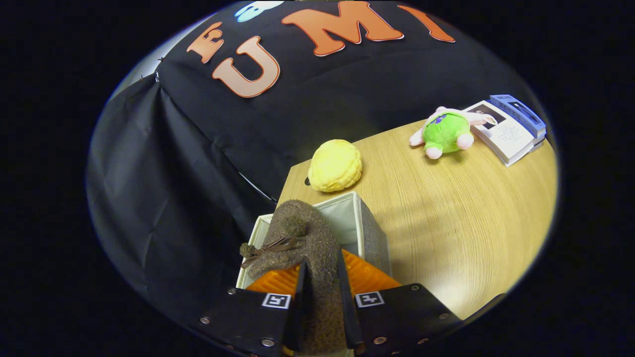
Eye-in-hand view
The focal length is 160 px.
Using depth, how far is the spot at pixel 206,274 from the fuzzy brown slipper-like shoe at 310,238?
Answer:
0.742 m.
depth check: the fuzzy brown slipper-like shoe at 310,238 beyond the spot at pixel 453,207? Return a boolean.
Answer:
False
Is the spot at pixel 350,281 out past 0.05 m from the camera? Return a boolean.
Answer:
True
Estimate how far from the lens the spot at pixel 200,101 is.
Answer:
0.524 m.
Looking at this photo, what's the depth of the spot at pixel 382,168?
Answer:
0.430 m.
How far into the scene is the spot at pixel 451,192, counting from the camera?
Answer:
0.271 m.
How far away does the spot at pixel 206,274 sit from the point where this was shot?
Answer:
0.481 m.
